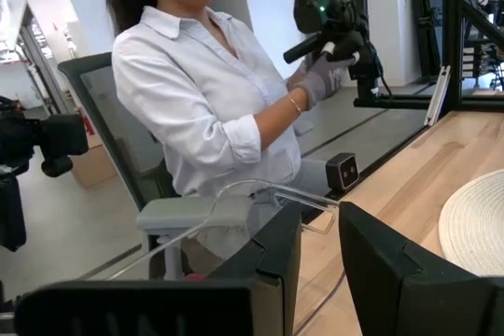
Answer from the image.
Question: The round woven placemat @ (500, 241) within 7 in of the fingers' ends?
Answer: No

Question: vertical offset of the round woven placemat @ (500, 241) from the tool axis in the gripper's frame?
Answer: 5.2 in down

